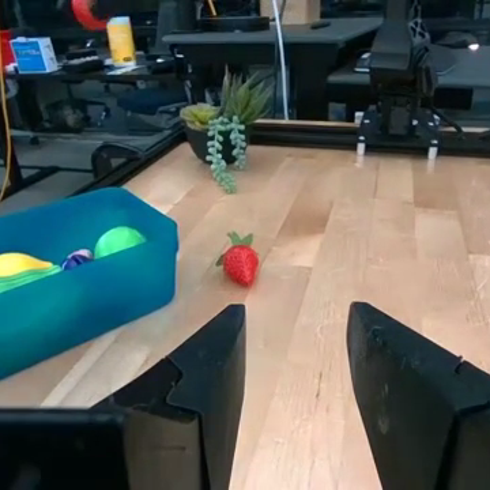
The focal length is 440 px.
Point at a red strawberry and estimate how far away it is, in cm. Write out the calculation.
Location: (240, 260)
Edge pixels: (225, 252), (257, 264)
Size in the image = sqrt((257 - 225)**2 + (264 - 252)**2) = 34 px
Actual size ~ 2.9 cm
Distance = focal length * actual size / size in the image = 440 * 2.9 / 34 = 37.5 cm
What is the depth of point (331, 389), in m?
0.278
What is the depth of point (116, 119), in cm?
355.3
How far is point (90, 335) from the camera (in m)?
0.327
